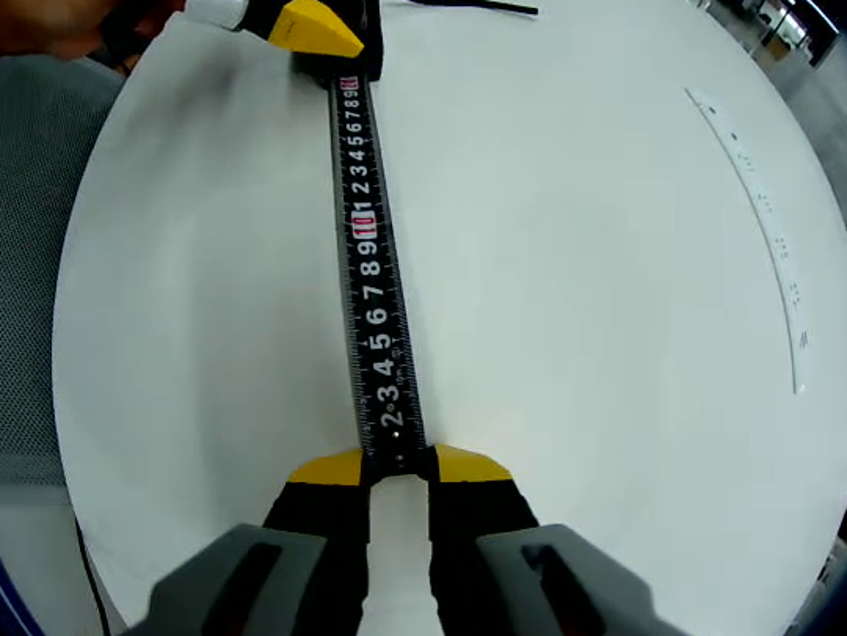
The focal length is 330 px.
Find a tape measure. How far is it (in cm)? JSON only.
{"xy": [383, 371], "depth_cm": 12.2}
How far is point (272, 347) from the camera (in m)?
0.14
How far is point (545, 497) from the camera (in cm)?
11.8
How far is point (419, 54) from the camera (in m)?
0.19
